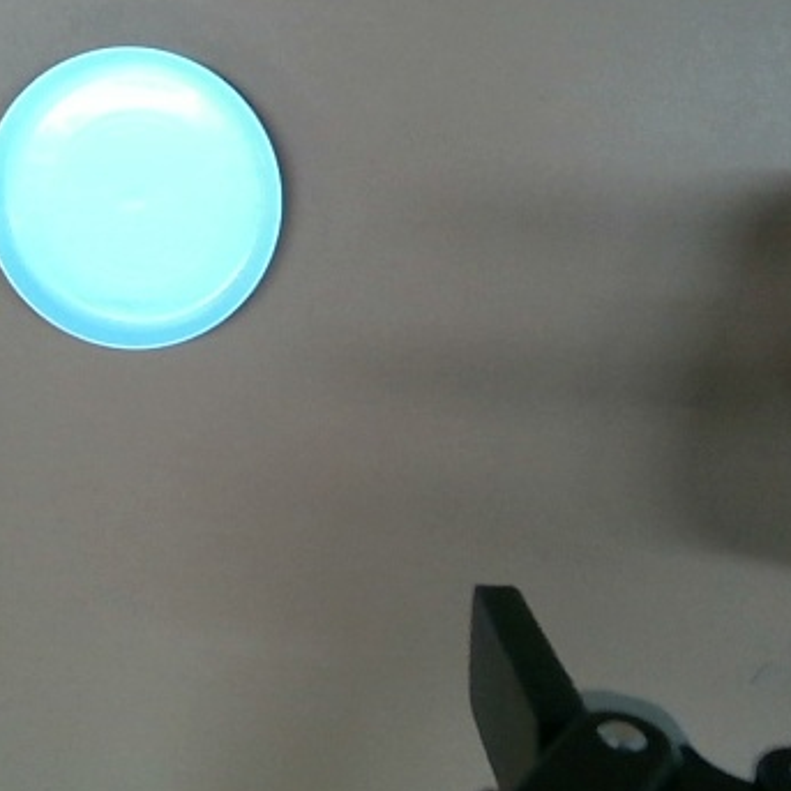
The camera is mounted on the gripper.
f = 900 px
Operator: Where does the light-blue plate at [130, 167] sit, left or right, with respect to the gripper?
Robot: Left.
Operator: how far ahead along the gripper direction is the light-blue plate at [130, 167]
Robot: ~40.7 centimeters.
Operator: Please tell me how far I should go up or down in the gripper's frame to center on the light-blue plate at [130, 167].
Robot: 10.9 centimeters up.
